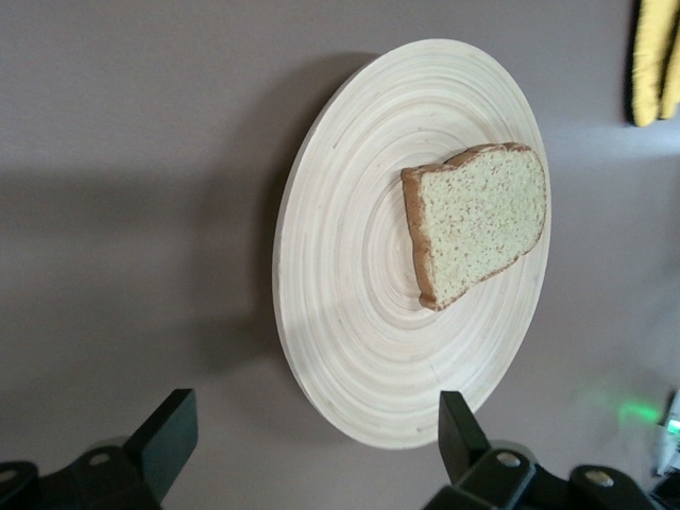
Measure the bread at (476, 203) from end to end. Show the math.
True size ≈ 11.3 cm
Opposite edges: (468, 149), (489, 278)
Size in pixels = √((489 - 468)² + (278 - 149)²) = 131 px
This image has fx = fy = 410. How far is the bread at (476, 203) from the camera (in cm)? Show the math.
Depth = focal length × true size / size in pixels = 410 × 11.3 / 131 = 35.4 cm
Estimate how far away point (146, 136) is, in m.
0.212
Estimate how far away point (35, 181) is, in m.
0.186
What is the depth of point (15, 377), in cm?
19.2
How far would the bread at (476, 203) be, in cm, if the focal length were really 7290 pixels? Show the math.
Depth = focal length × true size / size in pixels = 7290 × 11.3 / 131 = 628.8 cm
